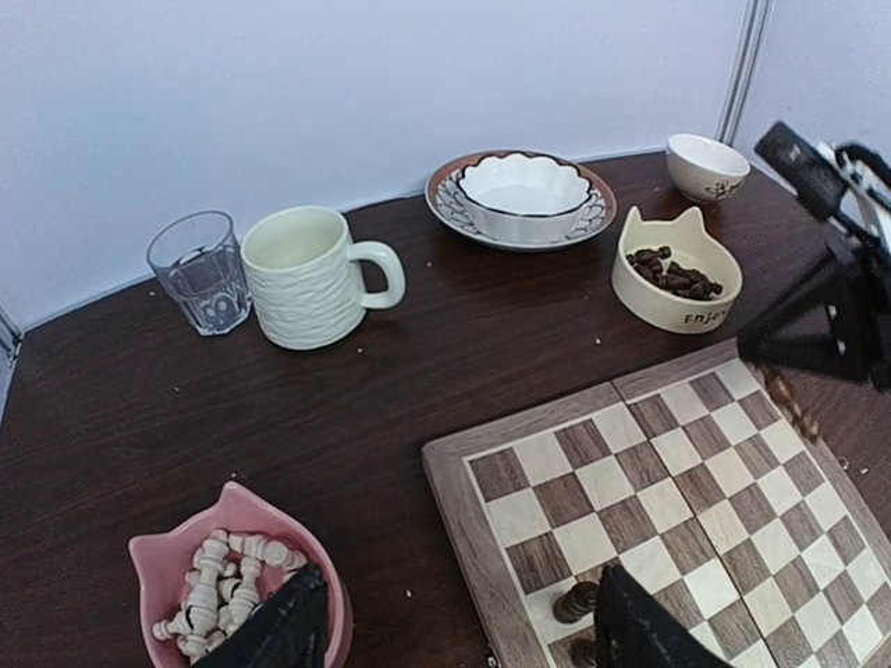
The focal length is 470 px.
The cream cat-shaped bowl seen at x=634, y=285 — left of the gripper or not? No
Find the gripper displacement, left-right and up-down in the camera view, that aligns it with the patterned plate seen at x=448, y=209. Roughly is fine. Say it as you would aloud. Sixteen millimetres to the left and twenty-one millimetres up
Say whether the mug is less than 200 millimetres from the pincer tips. No
